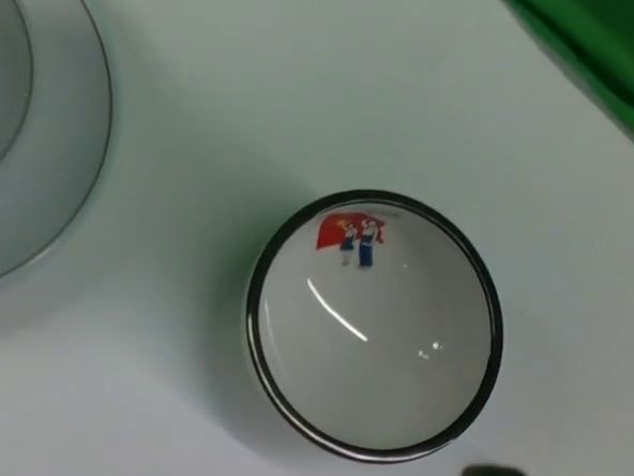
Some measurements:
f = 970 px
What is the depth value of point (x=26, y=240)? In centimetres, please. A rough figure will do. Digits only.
40
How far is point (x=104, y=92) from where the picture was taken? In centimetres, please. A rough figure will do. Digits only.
42
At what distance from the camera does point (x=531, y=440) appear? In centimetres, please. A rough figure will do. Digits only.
47
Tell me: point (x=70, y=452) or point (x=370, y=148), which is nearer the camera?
point (x=70, y=452)
